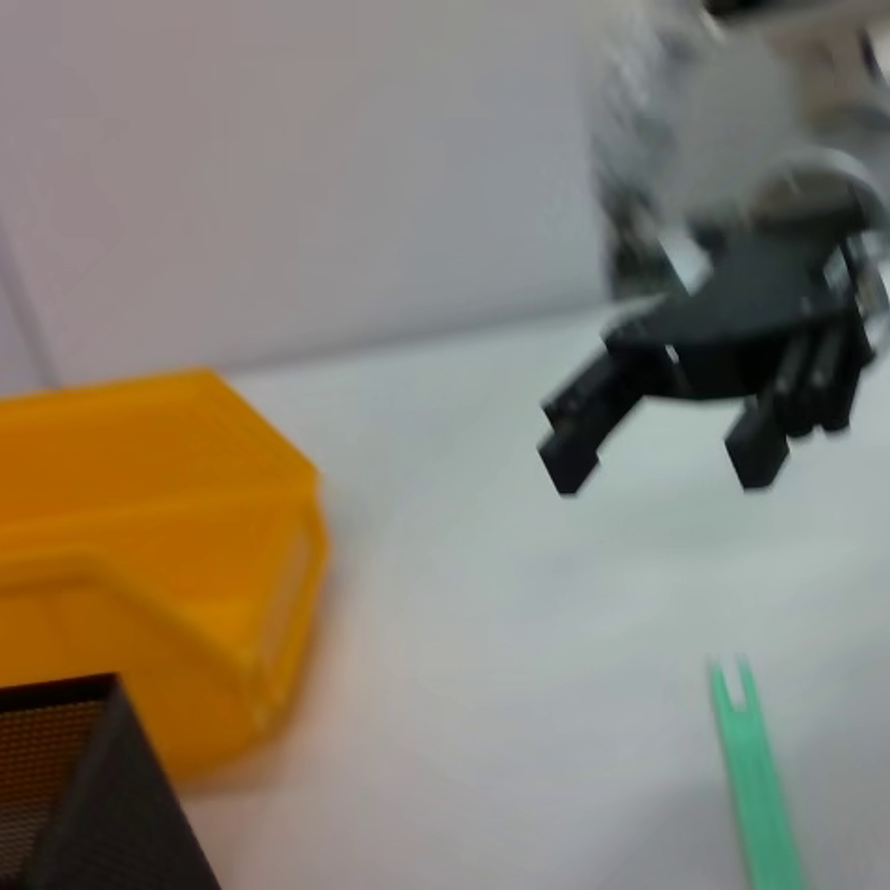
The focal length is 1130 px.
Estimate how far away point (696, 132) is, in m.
2.38
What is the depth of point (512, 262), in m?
0.78
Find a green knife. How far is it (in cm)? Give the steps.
Pixel: (757, 781)
Edge pixels: (729, 783), (778, 771)
Span in the image = √((778 - 729)² + (783 - 771)²) = 50 px
Physical span ≈ 1.7 cm
Distance = focal length × physical span / span in the image = 1130 × 1.7 / 50 = 38.4 cm
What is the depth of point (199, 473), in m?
0.50
